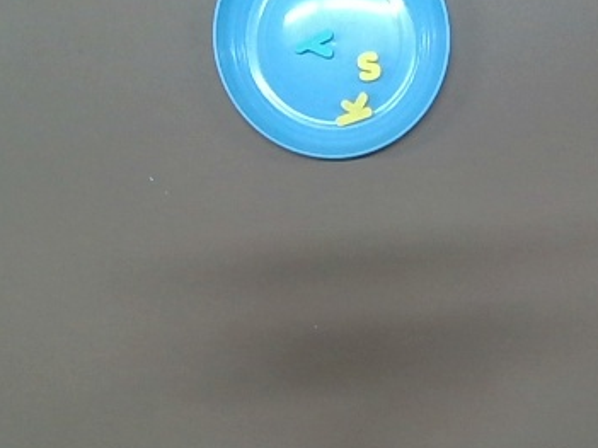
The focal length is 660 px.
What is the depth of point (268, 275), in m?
0.618
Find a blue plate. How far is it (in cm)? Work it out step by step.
Position in the image: (331, 33)
Edges: (213, 36), (448, 36)
Apparent size = 448 - 213 = 235 px
True size ≈ 19.8 cm
Distance = focal length * true size / apparent size = 660 * 19.8 / 235 = 55.6 cm
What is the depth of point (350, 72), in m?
0.575
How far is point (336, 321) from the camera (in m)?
0.626
